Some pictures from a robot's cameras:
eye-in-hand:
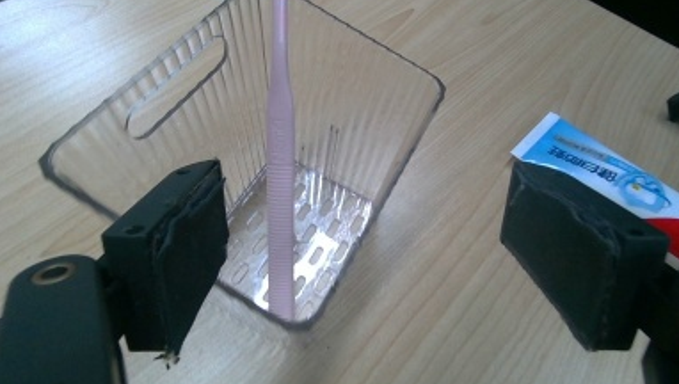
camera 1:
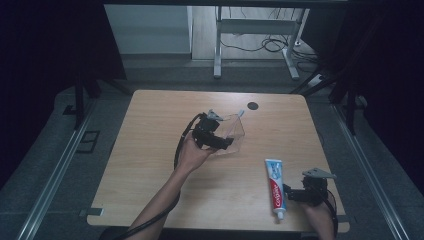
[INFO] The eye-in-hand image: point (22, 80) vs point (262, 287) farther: Point (22, 80).
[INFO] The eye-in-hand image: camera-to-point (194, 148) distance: 6.6 inches.
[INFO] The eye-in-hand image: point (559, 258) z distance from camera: 3.3 inches.
